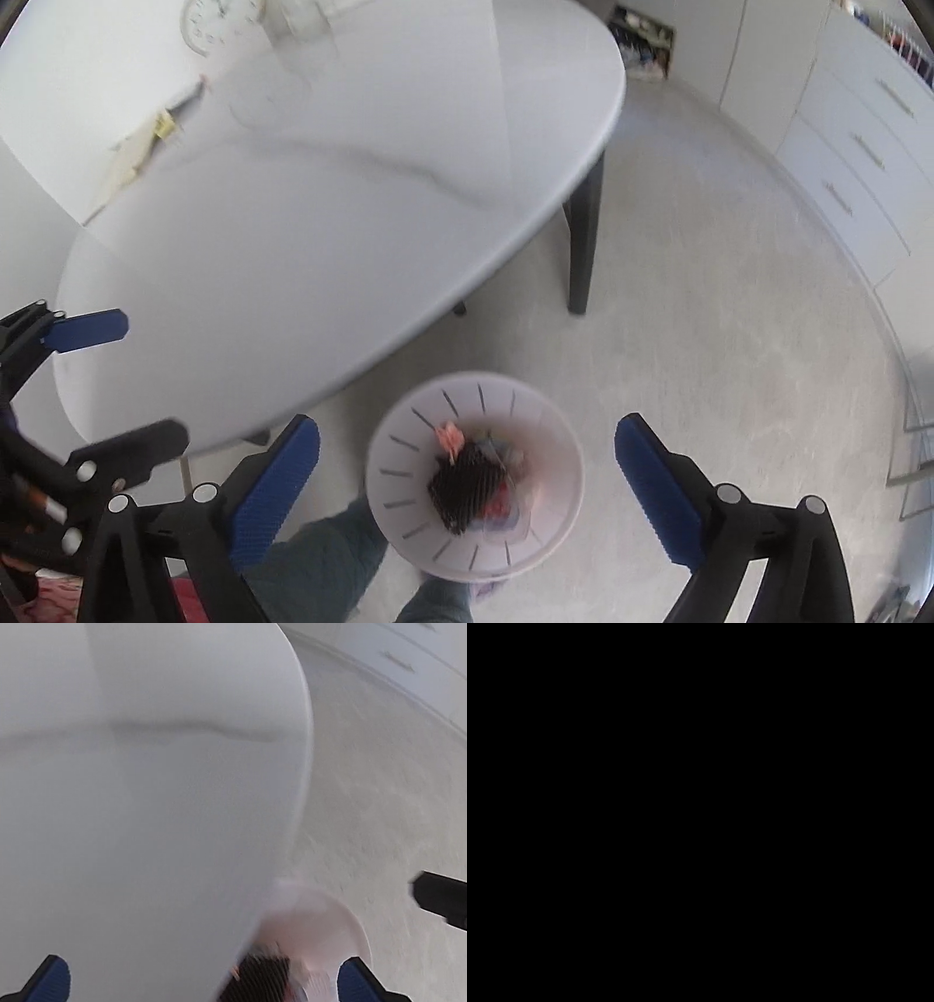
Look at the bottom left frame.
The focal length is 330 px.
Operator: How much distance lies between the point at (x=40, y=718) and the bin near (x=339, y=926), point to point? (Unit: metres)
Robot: 0.498m.
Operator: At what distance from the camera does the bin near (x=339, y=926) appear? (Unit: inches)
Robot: 19.2in.
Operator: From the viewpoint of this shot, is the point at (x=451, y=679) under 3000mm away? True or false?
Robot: True.
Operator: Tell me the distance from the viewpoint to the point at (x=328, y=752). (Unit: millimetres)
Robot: 1362mm.
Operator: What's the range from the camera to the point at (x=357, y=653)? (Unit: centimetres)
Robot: 172.6cm.
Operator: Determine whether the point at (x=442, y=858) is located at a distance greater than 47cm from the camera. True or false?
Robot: True.
